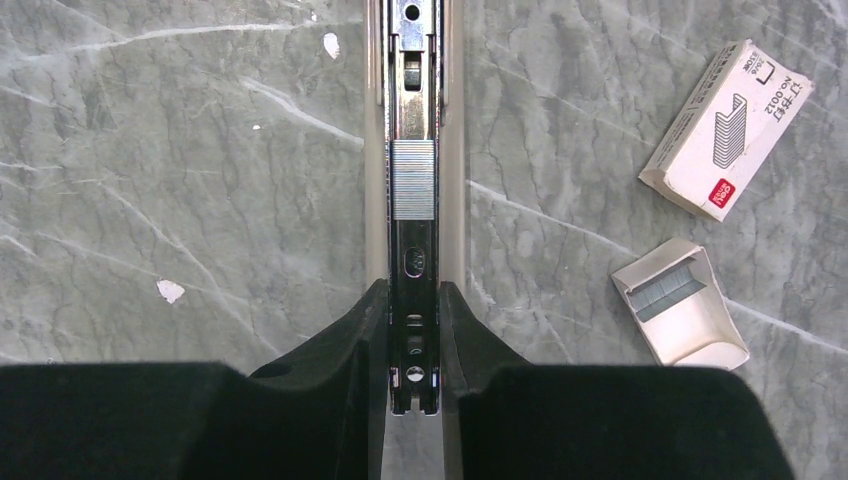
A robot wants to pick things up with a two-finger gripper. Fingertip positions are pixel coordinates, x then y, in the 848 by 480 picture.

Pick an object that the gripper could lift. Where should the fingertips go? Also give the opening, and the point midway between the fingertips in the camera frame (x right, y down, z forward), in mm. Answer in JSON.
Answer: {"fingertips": [[609, 345], [730, 276]], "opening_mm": 55, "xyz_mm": [95, 29, 172]}

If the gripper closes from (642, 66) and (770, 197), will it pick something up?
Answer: Yes

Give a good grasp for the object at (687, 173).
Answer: [[652, 97], [763, 169]]

